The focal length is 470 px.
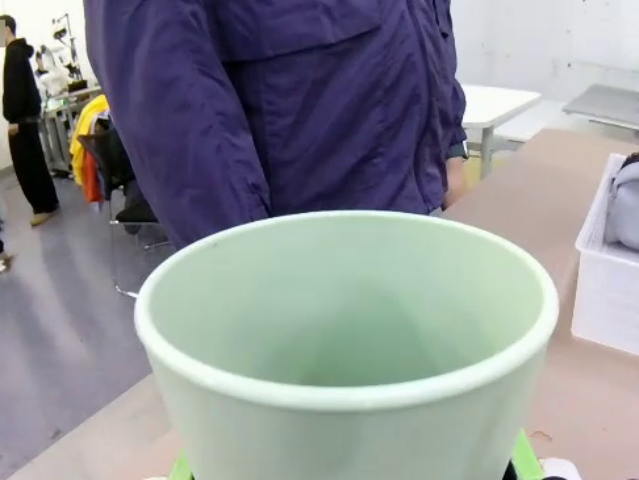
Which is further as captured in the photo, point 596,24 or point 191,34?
point 596,24

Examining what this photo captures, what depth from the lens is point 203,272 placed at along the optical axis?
0.357 ft

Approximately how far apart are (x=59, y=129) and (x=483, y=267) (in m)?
4.96

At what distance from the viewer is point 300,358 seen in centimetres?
13.1

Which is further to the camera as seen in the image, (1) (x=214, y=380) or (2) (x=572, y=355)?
(2) (x=572, y=355)

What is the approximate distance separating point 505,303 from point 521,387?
3.3 centimetres

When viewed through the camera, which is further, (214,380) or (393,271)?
(393,271)

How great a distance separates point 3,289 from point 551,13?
13.169 ft

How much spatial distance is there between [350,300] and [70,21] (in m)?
5.40

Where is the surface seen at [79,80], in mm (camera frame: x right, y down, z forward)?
(-2320, -1603, 4081)

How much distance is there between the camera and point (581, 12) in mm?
2590

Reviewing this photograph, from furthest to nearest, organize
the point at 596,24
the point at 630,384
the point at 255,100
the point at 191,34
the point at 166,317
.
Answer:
the point at 596,24 → the point at 255,100 → the point at 191,34 → the point at 630,384 → the point at 166,317

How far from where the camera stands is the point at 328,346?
0.13 m

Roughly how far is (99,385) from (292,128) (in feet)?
5.69

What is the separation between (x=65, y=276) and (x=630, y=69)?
385.1 centimetres

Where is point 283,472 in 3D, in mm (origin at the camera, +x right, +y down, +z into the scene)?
(-6, 35, 65)

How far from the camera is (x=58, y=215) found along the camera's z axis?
143.45 inches

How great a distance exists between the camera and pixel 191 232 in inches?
15.74

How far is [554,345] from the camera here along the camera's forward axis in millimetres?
306

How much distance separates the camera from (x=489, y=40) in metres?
3.06

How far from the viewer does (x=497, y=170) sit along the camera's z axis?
0.65 metres

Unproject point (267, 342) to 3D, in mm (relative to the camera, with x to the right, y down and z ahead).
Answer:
(-14, 27, 125)

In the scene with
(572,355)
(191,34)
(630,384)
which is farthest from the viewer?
(191,34)
